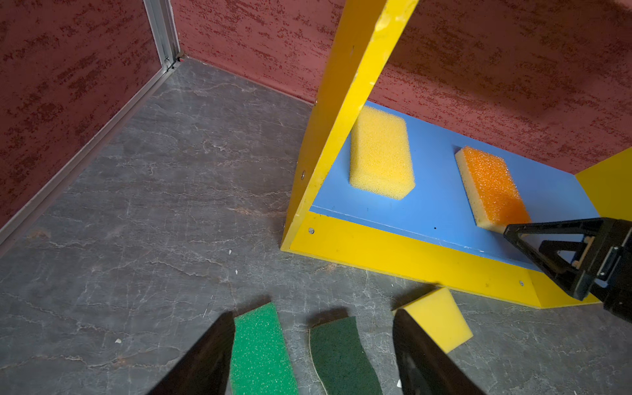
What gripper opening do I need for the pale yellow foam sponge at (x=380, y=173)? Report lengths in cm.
7.5 centimetres or so.

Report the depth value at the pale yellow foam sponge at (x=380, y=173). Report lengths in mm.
245 millimetres.

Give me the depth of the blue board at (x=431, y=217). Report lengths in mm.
269 millimetres.

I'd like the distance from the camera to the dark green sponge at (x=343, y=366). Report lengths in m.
0.271 metres.

